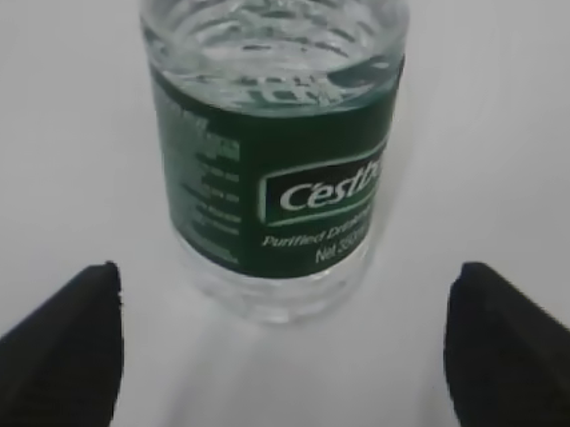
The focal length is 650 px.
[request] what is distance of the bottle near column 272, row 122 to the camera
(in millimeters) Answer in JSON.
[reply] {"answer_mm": 132}
